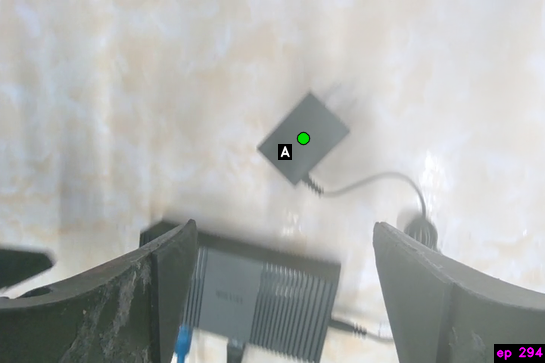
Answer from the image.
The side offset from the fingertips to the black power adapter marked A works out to 11 mm right.
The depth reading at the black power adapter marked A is 197 mm.
